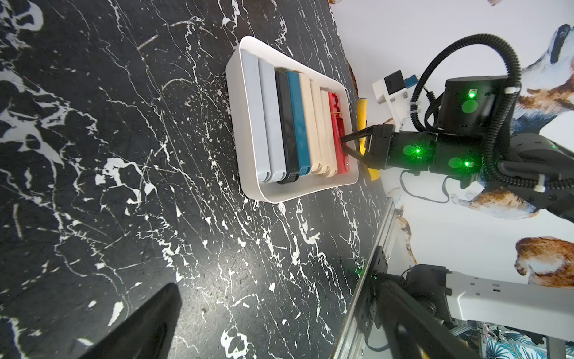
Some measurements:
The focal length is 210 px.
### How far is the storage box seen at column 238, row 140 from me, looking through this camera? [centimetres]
24.3 cm.

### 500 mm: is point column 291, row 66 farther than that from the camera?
No.

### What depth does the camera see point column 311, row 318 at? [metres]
0.323 m.

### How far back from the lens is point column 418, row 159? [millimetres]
301 mm.

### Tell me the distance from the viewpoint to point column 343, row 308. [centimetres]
39.7 cm.

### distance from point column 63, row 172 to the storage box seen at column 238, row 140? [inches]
5.9 in.

